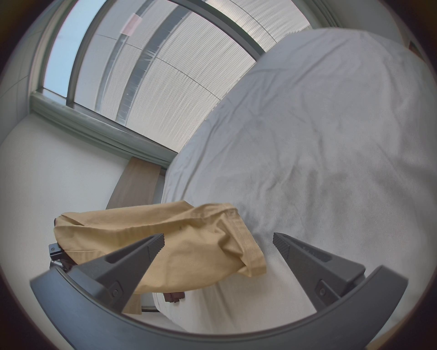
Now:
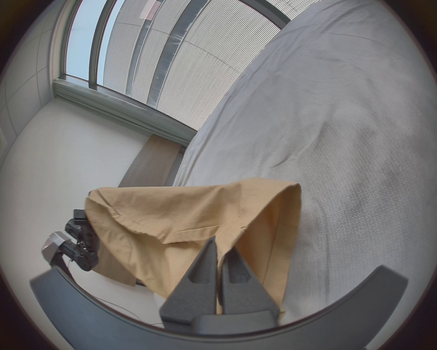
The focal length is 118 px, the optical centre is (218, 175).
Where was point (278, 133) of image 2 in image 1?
[267, 169]
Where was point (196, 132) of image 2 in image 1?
[176, 153]
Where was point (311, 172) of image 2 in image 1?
[288, 192]
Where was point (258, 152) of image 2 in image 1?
[255, 181]
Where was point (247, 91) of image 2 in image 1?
[233, 126]
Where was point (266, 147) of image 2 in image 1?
[260, 178]
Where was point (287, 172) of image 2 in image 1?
[276, 193]
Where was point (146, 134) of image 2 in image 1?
[124, 157]
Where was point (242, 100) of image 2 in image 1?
[229, 134]
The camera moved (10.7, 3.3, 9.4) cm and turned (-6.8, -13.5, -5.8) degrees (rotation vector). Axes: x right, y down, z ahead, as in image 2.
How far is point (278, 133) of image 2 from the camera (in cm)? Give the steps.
Same point in image 1: (267, 169)
Lens distortion: too large to triangulate
Depth by eye ~ 16.6 cm
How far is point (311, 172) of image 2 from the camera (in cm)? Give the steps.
Same point in image 1: (288, 192)
Lens distortion: too large to triangulate
Depth by eye ~ 10.1 cm
